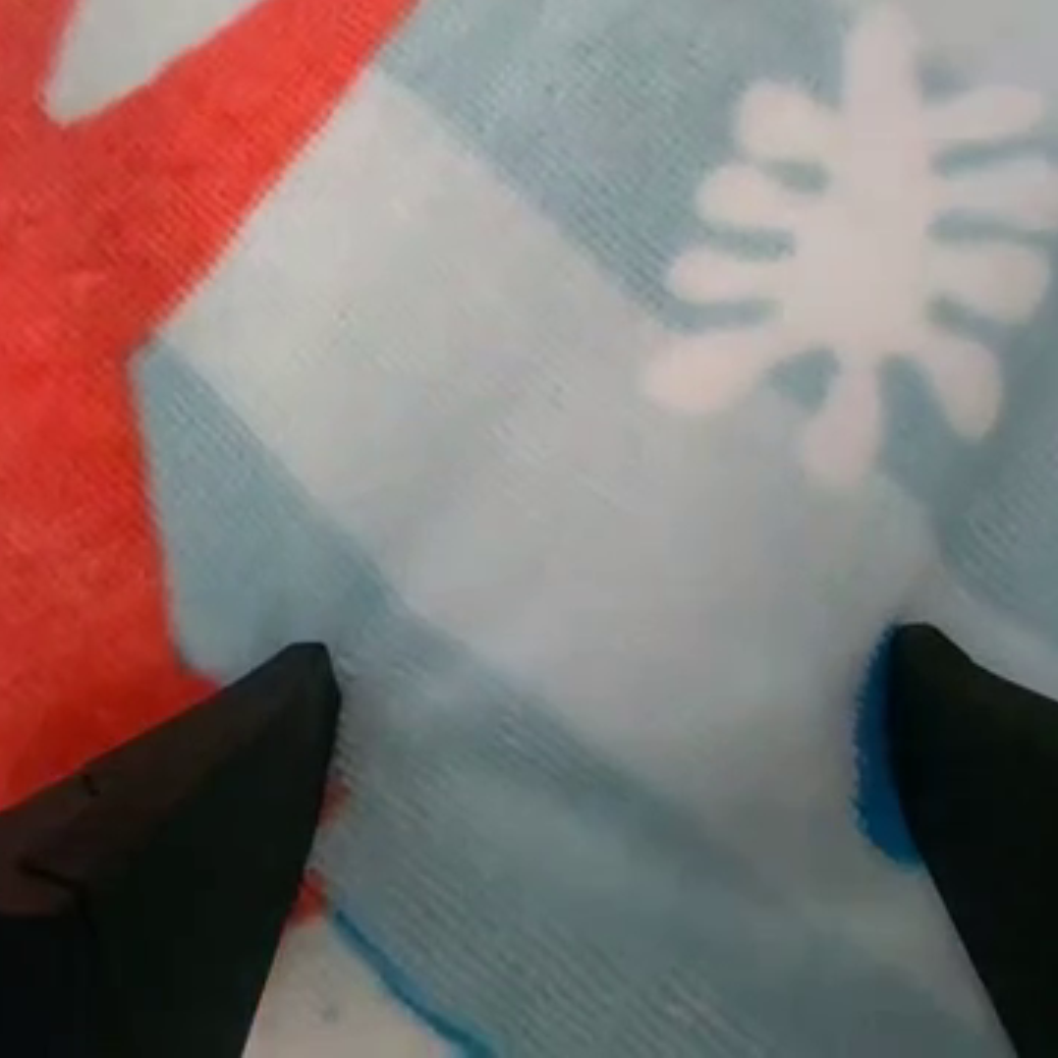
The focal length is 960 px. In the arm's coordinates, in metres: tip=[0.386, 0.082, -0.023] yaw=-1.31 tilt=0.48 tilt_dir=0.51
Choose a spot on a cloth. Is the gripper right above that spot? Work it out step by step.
Cloth: at (708, 331)
Going straight down, the gripper lands at: (618, 702)
Gap right in the image ≈ 0.010 m
Gap up in the image ≈ 0.043 m
Image right, in the arm's axes = (cos(yaw), sin(yaw)) = (cos(-1.31), sin(-1.31)) = (0.258, -0.966)
Image up, in the arm's axes = (-sin(yaw), cos(yaw)) = (0.966, 0.258)
Move = gap right × image right + gap up × image up = 0.010 × (0.258, -0.966) + 0.043 × (0.966, 0.258) = (0.044, 0.001) m
New position = tip + move = (0.386, 0.082) + (0.044, 0.001) = (0.430, 0.083) m
Distance to move = √(0.044² + 0.001²) = 0.044 m
Lined up (within 0.02 m)? 0.044 ≥ 0.02, so no
